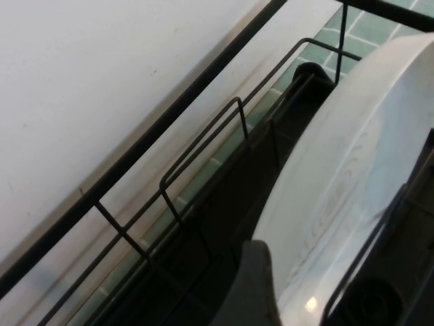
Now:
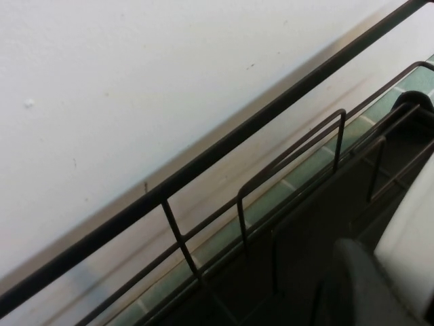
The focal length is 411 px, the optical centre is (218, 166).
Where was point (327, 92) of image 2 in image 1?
[233, 76]
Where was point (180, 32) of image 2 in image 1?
[79, 60]
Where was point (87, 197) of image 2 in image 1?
[29, 211]
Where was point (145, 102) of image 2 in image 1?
[62, 123]
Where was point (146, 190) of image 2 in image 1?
[83, 194]
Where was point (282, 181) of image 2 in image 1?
[211, 159]
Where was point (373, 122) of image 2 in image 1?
[280, 93]
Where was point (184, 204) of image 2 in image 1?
[124, 198]
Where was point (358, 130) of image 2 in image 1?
[269, 102]
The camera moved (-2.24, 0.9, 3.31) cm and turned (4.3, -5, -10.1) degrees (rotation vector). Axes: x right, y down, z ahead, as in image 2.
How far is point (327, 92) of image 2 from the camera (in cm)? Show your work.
Match in image 1: (233, 76)
Lens distortion: small
With the camera's turn undone = (233, 76) rotated by (-4.3, 5, 10.1) degrees = (281, 114)
Parallax in x = 281 - 327 = -46 px
Pixels from centre = 281 - 218 = 63 px
Depth = (focal length * move right - pixels from centre * move ahead) / parallax = (411 * (-2.24) - 63 * 3.31) / (-46) = (-920.64 - 208.53) / (-46) = -1129.17 / (-46) = 24.5 cm
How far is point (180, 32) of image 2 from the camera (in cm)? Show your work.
Match in image 1: (79, 60)
Lens distortion: small
With the camera's turn undone = (79, 60) rotated by (-4.3, 5, 10.1) degrees = (137, 76)
Parallax in y = 76 - 32 = 44 px
Pixels from centre = 76 - 166 = -90 px
Depth = (focal length * move down - pixels from centre * move ahead) / parallax = (411 * 0.9 - (-90) * 3.31) / 44 = (369.9 - (-297.9)) / 44 = 667.8 / 44 = 15.2 cm
